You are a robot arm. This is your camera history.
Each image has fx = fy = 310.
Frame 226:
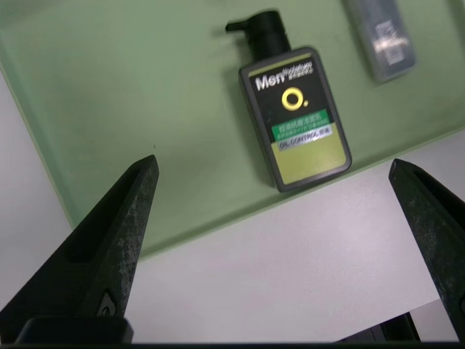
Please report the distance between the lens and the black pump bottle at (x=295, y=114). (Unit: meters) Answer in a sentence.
Seen from the camera, the black pump bottle at (x=295, y=114) lies at a depth of 0.234 m.
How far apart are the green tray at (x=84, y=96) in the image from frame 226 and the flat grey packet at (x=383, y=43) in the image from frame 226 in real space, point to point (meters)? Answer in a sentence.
Measured in 3D, the distance from the green tray at (x=84, y=96) in the image from frame 226 to the flat grey packet at (x=383, y=43) in the image from frame 226 is 0.256 m.
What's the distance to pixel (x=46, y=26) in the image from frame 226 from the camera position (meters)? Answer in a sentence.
From the look of it, pixel (x=46, y=26) in the image from frame 226 is 0.271 m from the camera.
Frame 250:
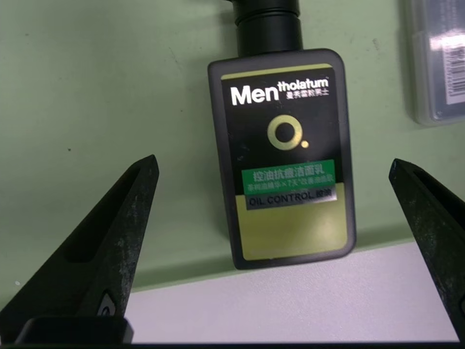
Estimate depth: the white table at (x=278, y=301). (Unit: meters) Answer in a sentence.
Along the camera's viewing axis, the white table at (x=278, y=301) is 0.195 m out.
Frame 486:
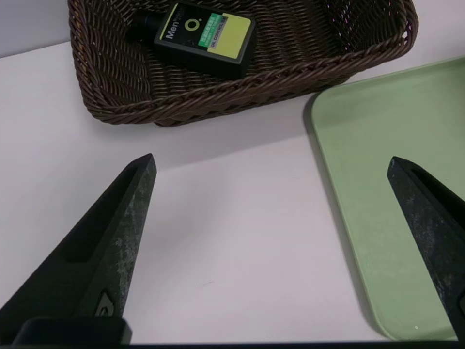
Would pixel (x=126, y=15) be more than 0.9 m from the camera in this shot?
no
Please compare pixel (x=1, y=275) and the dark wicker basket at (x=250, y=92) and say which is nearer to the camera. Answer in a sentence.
Of the two, pixel (x=1, y=275) and the dark wicker basket at (x=250, y=92), the one nearest the camera is the dark wicker basket at (x=250, y=92).
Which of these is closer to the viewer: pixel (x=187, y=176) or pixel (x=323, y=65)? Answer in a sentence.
Looking at pixel (x=187, y=176) and pixel (x=323, y=65), what sits nearer the lens is pixel (x=323, y=65).
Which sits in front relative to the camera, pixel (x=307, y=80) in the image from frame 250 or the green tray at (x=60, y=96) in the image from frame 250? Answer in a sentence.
Of pixel (x=307, y=80) in the image from frame 250 and the green tray at (x=60, y=96) in the image from frame 250, nearest the camera position is pixel (x=307, y=80) in the image from frame 250.
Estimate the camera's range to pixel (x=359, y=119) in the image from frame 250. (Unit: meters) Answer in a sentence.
Measured from the camera, pixel (x=359, y=119) in the image from frame 250 is 0.176 m away.
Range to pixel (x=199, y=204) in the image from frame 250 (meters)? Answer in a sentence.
In camera coordinates, pixel (x=199, y=204) in the image from frame 250 has a depth of 0.185 m.
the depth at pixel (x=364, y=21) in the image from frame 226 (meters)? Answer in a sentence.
Along the camera's viewing axis, pixel (x=364, y=21) in the image from frame 226 is 0.251 m out.
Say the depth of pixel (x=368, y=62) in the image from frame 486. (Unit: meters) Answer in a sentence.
The distance between the lens and pixel (x=368, y=62) in the image from frame 486 is 0.255 m.
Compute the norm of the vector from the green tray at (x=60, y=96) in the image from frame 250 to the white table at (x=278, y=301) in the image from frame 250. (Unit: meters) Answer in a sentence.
The 3D distance between the green tray at (x=60, y=96) in the image from frame 250 and the white table at (x=278, y=301) in the image from frame 250 comes to 0.176 m.
